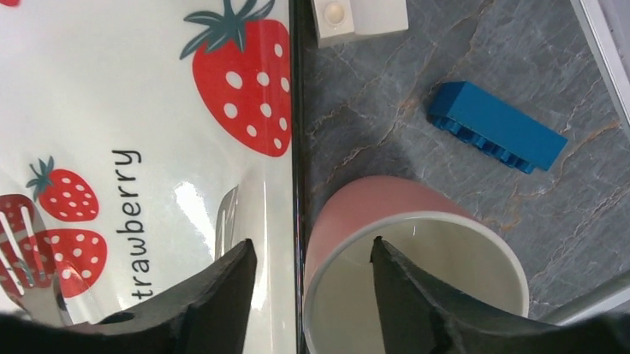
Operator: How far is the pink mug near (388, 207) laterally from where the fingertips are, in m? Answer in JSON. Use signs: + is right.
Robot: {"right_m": 0.027}
